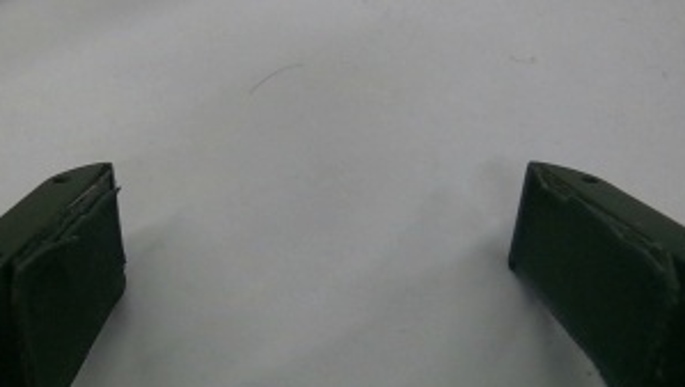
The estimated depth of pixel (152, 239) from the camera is 10.6 centimeters.
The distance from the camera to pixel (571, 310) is 8.5 centimeters.
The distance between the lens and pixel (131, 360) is 9.4 centimeters.
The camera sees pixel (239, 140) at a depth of 11.8 centimeters.
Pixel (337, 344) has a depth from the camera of 9.9 centimeters.
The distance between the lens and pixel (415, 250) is 10.9 centimeters.
